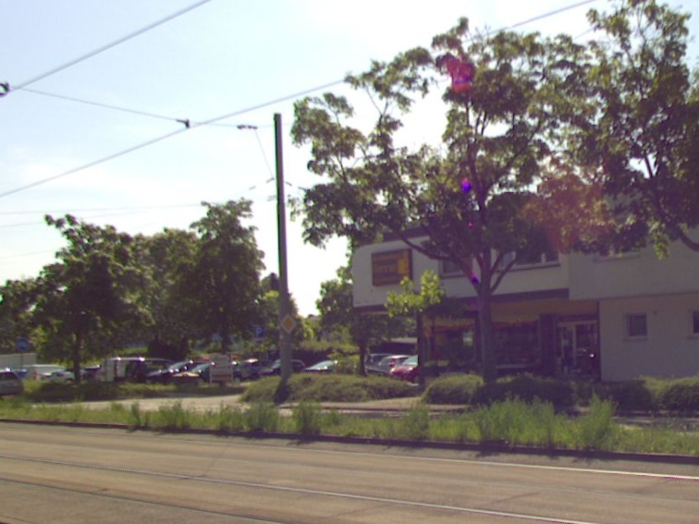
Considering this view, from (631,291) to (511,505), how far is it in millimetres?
23990

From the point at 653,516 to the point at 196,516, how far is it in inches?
175

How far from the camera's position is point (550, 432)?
1283cm

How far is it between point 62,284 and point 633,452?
42695 mm

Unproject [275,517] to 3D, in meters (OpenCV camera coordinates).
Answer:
(-0.71, 2.43, 8.98)

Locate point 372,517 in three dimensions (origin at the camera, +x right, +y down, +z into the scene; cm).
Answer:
(21, 233, 852)

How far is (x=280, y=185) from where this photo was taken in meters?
35.6

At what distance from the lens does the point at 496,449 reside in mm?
13331

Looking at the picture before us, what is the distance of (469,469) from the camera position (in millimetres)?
11919

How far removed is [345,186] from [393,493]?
1945cm

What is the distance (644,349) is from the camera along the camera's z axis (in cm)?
3279

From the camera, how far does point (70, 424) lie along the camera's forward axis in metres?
23.7

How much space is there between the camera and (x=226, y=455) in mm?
15574

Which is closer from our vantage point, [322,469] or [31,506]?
[31,506]

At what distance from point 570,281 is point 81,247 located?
2805 centimetres

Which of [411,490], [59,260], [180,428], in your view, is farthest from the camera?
[59,260]

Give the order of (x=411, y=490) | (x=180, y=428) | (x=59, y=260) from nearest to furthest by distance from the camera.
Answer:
(x=411, y=490)
(x=180, y=428)
(x=59, y=260)

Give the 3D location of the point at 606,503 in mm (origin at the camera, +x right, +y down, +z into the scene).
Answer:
(2504, 2271, 8599)

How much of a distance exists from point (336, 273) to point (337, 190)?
41.8 metres

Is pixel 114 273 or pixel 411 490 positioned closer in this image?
pixel 411 490

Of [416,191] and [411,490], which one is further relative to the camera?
[416,191]

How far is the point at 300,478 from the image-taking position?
11.8m

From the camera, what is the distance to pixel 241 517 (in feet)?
29.7
